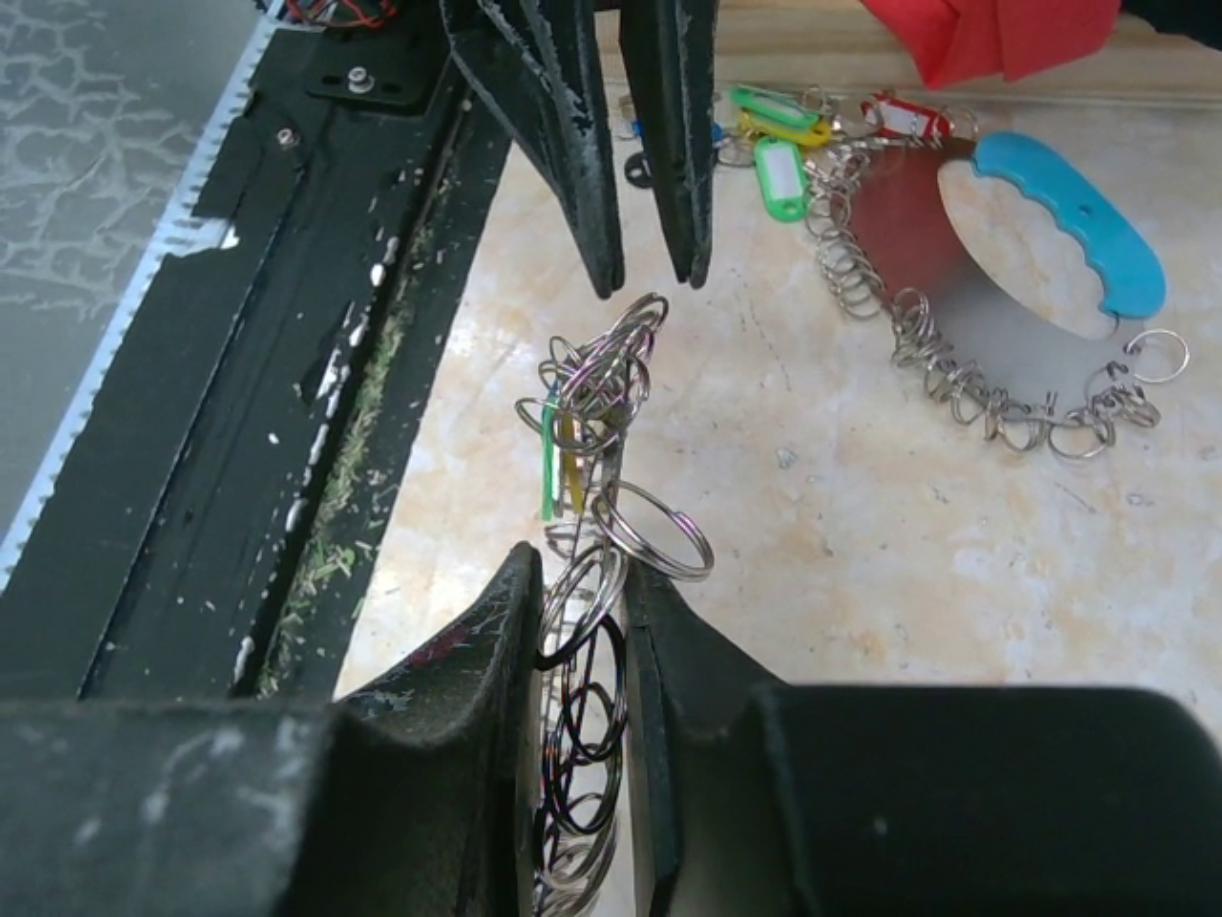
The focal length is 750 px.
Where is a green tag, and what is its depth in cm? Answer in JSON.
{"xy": [778, 157], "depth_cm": 37.0}
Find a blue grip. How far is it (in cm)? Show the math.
Position in the image: (1033, 167)
Edges: (997, 134), (1155, 312)
Apparent size = sqrt((1155 - 997)^2 + (312 - 134)^2) = 238 px
Real size ≈ 11.4 cm
Depth = focal length * real size / apparent size = 750 * 11.4 / 238 = 35.9 cm
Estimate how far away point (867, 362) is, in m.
0.337
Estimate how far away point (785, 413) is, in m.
0.331
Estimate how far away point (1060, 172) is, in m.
0.358
